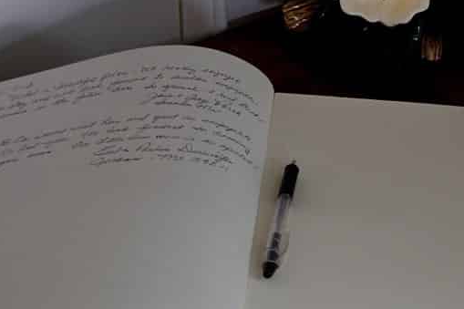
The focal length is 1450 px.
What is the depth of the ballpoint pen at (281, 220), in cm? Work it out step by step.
Edge pixels: (293, 161), (268, 278)
Physical size across the view ≈ 6.5 cm
Size in the image = √((293 - 268)² + (278 - 161)²) = 120 px
Depth = focal length · physical size / size in the image = 1450 · 6.5 / 120 = 78.5 cm
